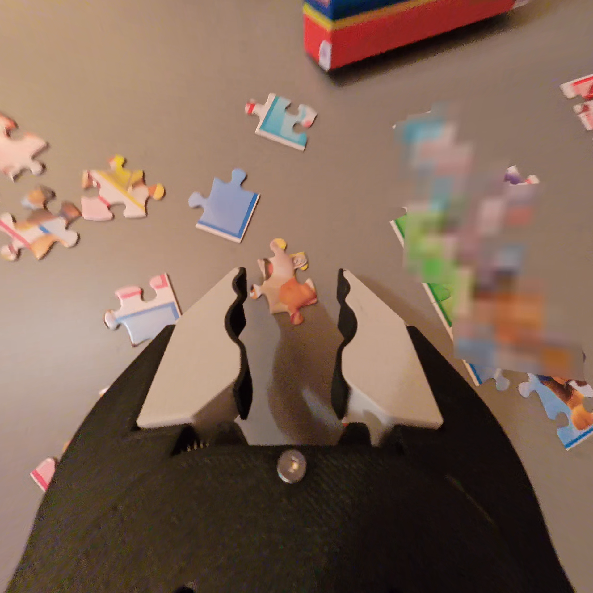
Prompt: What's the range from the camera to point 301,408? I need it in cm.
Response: Estimated at 16.1 cm.

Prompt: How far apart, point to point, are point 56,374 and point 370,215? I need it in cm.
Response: About 22.7 cm.

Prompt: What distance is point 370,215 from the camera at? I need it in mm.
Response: That's 182 mm.

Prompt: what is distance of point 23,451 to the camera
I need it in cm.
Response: It's roughly 14.3 cm from the lens.

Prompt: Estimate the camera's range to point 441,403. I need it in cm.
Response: Roughly 6.6 cm.

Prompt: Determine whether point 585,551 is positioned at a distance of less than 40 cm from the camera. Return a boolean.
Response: true

